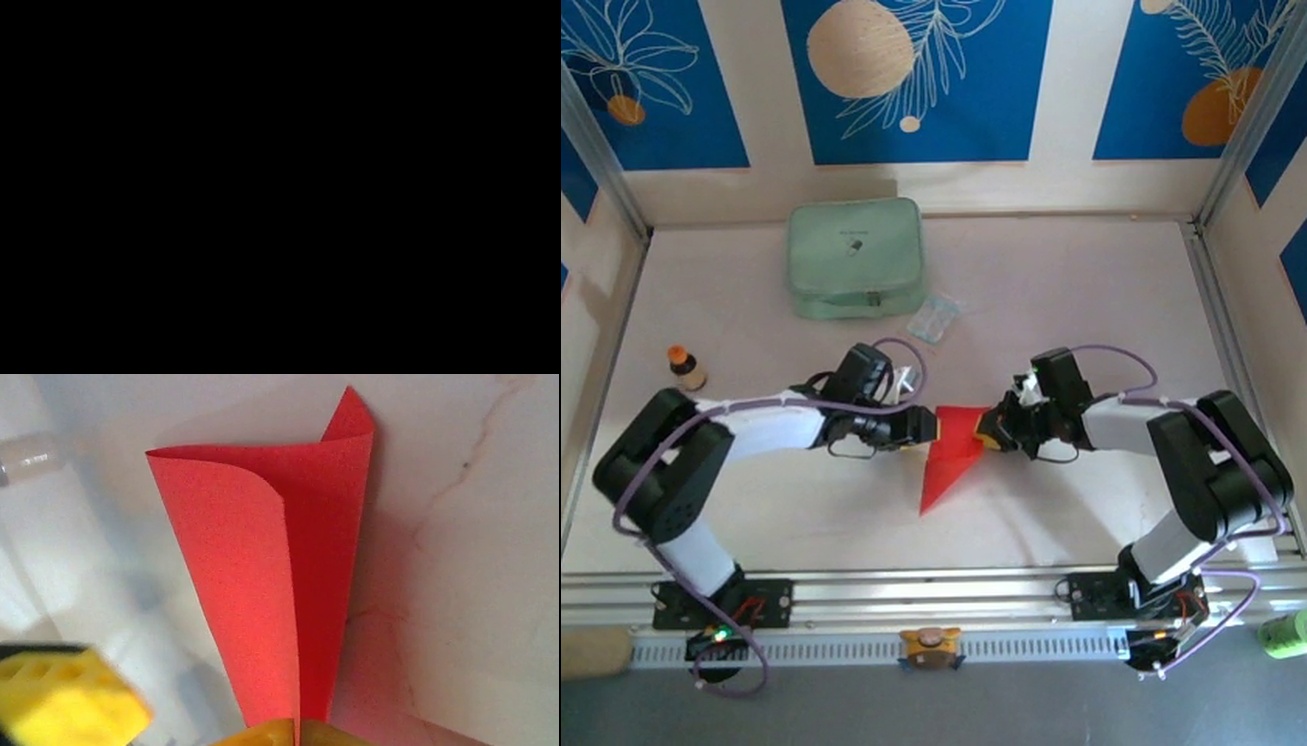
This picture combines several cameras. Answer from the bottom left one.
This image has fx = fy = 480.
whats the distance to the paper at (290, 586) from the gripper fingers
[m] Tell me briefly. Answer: The Euclidean distance from the gripper fingertips to the paper at (290, 586) is 0.031 m.
